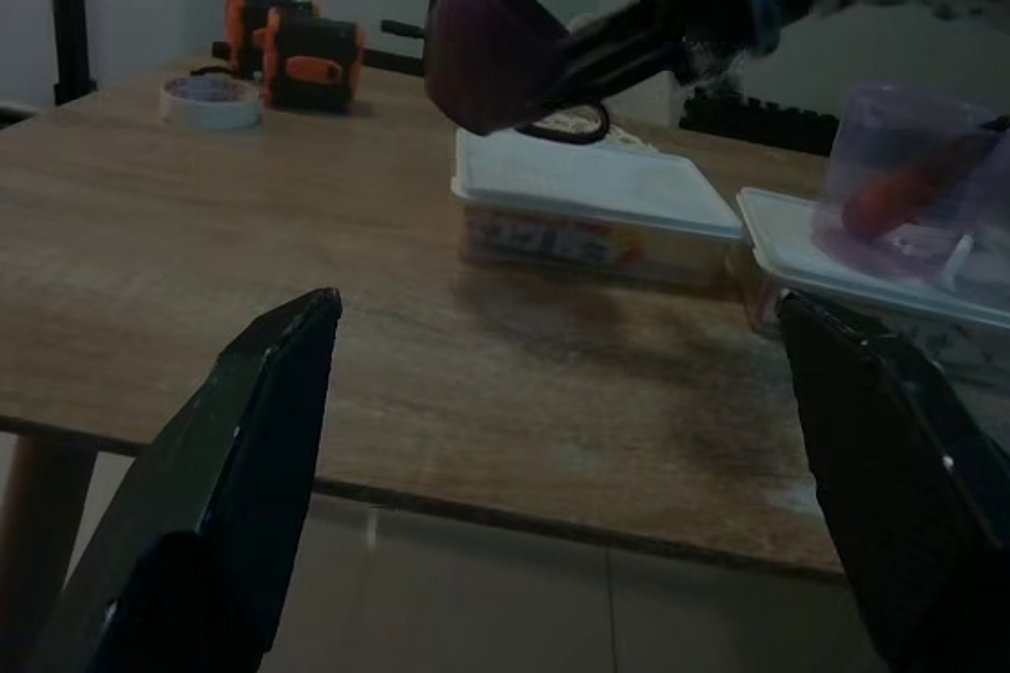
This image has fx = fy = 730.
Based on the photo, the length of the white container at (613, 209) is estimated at 186 millimetres.
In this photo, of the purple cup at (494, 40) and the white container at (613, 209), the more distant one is the white container.
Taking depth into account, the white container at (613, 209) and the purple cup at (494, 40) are 148 millimetres apart.
